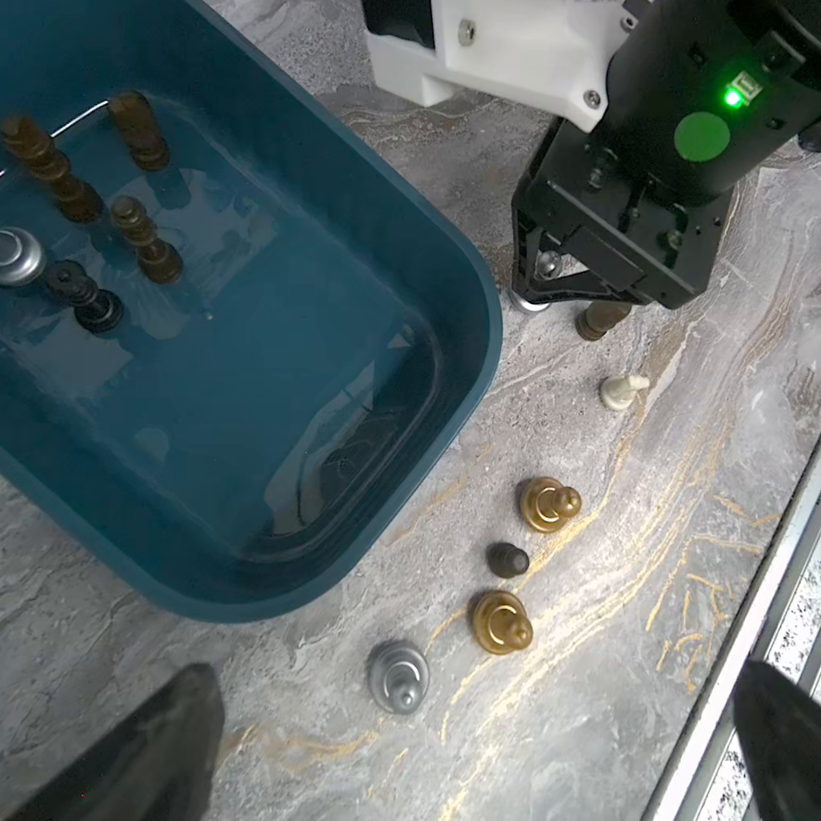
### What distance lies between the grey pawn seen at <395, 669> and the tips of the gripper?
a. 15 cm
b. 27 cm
a

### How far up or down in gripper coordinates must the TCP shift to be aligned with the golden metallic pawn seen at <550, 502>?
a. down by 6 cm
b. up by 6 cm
a

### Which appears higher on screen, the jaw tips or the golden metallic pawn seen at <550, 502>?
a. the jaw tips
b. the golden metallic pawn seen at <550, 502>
b

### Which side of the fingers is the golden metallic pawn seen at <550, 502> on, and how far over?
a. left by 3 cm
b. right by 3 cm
b

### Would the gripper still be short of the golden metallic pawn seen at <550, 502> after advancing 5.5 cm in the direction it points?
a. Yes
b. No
a

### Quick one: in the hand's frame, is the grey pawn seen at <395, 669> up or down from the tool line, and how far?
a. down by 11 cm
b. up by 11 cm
a

